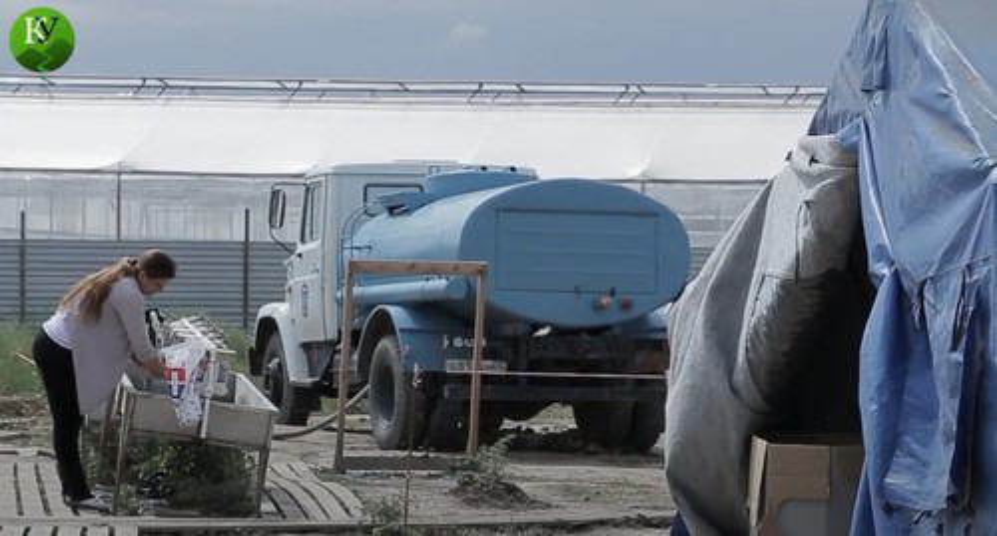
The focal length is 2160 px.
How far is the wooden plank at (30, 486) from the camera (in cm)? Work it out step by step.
Edge pixels: (23, 461), (34, 516)
Actual span ≈ 36.2 cm
Span in the image = √((34 − 23)² + (516 − 461)²) = 56 px
Distance = focal length × actual span ÷ span in the image = 2160 × 36.2 ÷ 56 = 1396.3 cm
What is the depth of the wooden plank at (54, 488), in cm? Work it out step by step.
Edge pixels: (40, 461), (63, 517)
Actual span ≈ 39.7 cm
Span in the image = √((63 − 40)² + (517 − 461)²) = 61 px
Distance = focal length × actual span ÷ span in the image = 2160 × 39.7 ÷ 61 = 1405.8 cm
